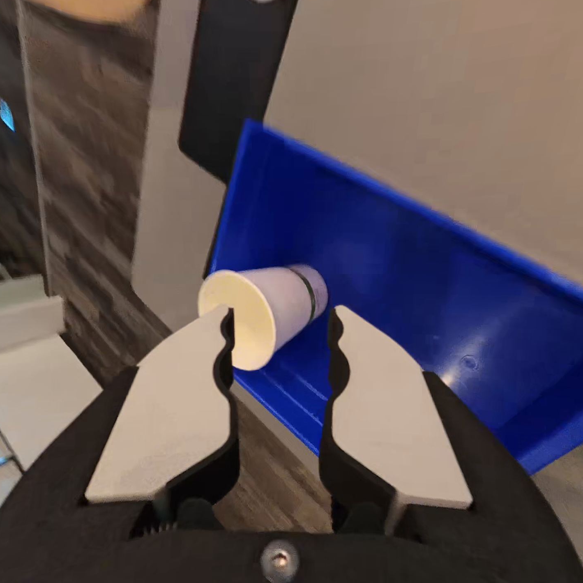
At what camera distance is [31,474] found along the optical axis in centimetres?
5.9

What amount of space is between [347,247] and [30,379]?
3.210 m

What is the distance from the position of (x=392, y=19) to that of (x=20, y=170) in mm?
3247

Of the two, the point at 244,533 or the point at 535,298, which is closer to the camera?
the point at 244,533

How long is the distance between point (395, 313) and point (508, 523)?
0.268 meters

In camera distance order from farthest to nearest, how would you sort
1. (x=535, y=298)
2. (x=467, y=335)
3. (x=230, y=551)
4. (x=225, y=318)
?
(x=467, y=335)
(x=535, y=298)
(x=225, y=318)
(x=230, y=551)

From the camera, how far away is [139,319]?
6.927 feet

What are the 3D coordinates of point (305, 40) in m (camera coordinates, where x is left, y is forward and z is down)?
(-0.012, 0.312, -0.210)

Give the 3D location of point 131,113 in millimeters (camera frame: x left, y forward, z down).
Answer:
(737, 1627, -797)

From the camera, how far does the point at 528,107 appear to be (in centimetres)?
23.5

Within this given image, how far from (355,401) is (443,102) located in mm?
260

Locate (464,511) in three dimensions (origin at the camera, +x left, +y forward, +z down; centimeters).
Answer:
(-3.2, 5.7, 4.1)

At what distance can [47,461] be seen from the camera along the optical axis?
0.062m

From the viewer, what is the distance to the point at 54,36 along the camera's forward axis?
6.068 feet

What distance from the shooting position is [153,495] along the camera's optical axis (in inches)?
2.23

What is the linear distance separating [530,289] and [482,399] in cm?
10.2

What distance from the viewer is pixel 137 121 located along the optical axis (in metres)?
1.614

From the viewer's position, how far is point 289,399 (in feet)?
1.018

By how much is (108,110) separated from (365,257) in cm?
189.9

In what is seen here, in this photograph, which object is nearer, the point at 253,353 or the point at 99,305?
the point at 253,353

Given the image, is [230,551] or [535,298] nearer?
[230,551]

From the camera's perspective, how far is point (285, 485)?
5.353ft

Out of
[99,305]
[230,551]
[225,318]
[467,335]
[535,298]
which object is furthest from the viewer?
[99,305]
